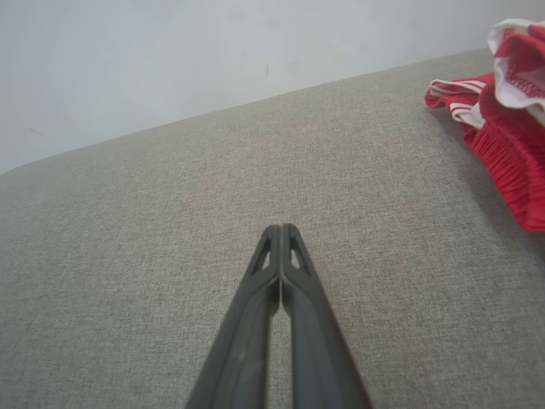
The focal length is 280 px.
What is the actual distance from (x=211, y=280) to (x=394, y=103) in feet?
0.723

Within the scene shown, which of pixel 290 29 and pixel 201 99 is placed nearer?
pixel 290 29

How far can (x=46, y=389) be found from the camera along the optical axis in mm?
157

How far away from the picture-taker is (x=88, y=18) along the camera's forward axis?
1.576 ft

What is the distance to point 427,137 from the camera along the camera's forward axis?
201mm

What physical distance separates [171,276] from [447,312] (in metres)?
0.156

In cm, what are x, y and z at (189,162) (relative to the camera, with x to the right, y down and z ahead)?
(-8.1, -4.0, 27.6)

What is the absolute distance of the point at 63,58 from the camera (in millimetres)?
526

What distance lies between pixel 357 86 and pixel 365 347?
28.5 cm

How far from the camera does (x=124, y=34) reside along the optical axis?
492 mm

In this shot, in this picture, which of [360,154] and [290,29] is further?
[290,29]

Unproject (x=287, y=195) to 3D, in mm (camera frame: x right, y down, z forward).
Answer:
(11, -7, 201)

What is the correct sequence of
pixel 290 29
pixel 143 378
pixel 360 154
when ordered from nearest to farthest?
1. pixel 143 378
2. pixel 360 154
3. pixel 290 29

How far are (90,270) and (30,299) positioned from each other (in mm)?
50

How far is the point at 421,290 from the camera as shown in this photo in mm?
130

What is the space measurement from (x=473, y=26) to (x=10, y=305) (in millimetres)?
684

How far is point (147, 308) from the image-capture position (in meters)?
0.172

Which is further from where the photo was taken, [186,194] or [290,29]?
[290,29]

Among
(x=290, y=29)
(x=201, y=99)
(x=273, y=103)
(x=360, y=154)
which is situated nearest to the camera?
(x=360, y=154)

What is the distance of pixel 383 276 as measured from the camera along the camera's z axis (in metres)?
0.141

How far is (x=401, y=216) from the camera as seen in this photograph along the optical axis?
0.160 metres

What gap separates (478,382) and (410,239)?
69 millimetres

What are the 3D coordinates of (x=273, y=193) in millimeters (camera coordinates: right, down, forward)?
(1, -8, 206)
